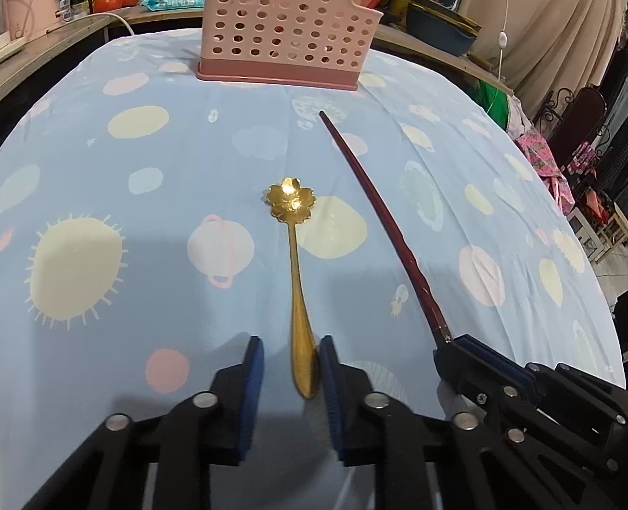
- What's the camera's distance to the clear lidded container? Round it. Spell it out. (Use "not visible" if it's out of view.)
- not visible
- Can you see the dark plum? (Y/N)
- N
- Give the pixel coordinates of the pink perforated plastic utensil holder. (Use "not visible" if it's out of view.)
- (285,22)
